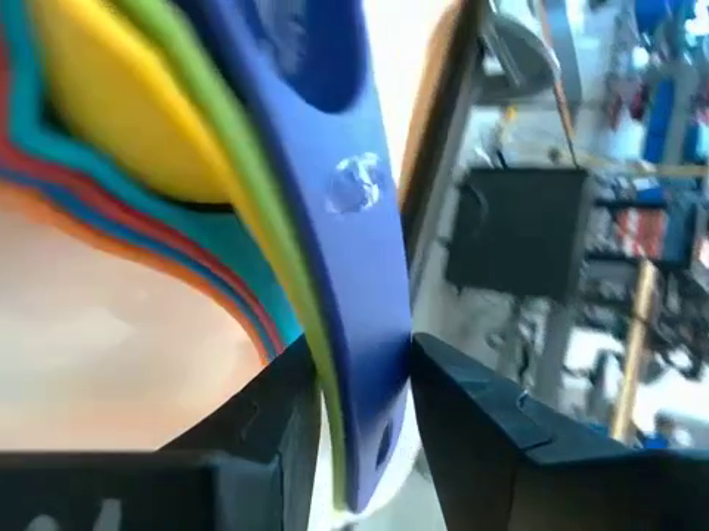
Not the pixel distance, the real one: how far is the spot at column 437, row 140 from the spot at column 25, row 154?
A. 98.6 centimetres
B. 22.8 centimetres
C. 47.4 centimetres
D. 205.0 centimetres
B
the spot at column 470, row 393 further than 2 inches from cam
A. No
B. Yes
B
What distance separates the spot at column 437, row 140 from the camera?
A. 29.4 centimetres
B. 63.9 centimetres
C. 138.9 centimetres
A
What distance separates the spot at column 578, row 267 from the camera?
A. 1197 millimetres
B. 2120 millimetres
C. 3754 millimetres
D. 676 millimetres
B
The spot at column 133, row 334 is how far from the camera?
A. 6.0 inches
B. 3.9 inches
A
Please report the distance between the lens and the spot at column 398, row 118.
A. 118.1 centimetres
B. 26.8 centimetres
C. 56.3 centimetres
B
